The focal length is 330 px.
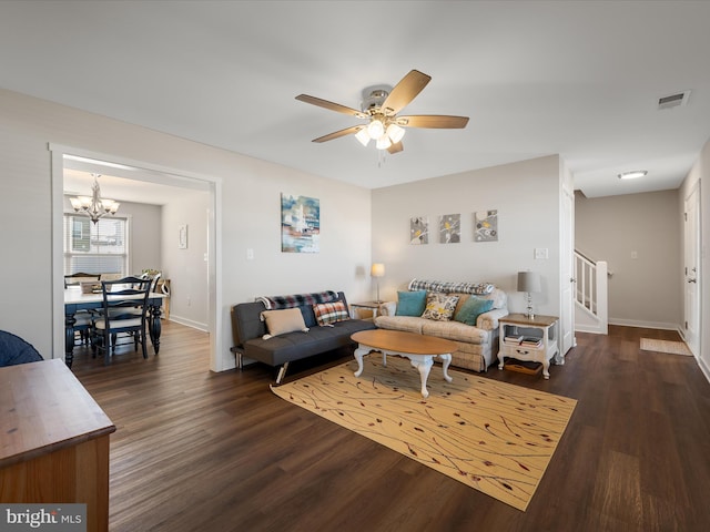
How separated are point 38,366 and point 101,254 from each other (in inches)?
241

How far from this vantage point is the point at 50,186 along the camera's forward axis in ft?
8.57

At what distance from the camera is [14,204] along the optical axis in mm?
2473

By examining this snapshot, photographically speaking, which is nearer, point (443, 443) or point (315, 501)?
point (315, 501)

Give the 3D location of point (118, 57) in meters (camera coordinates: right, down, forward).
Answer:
(-1.48, -1.30, 2.05)

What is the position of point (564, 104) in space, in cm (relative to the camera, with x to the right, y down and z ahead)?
(168, -130, 265)

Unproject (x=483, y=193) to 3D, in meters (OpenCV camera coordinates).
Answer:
(1.75, -0.99, 4.49)

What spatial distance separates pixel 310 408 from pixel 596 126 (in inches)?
143

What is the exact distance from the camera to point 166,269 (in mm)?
7000

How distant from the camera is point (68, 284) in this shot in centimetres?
533

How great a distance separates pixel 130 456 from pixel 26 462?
4.93 ft

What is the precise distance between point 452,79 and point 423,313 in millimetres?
2969

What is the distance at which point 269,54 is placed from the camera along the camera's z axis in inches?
79.7

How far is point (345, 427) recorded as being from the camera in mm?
2453

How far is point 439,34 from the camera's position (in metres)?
1.83

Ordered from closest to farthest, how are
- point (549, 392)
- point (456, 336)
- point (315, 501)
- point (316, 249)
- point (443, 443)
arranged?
1. point (315, 501)
2. point (443, 443)
3. point (549, 392)
4. point (456, 336)
5. point (316, 249)

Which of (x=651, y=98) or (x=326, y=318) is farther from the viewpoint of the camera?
(x=326, y=318)

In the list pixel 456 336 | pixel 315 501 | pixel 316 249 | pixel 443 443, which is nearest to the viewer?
pixel 315 501

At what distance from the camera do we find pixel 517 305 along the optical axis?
14.0 ft

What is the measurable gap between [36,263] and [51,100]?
1285 mm

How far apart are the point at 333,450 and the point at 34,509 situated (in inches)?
61.8

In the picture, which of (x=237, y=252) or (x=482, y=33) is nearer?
(x=482, y=33)

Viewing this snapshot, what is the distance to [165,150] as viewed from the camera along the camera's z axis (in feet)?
10.7
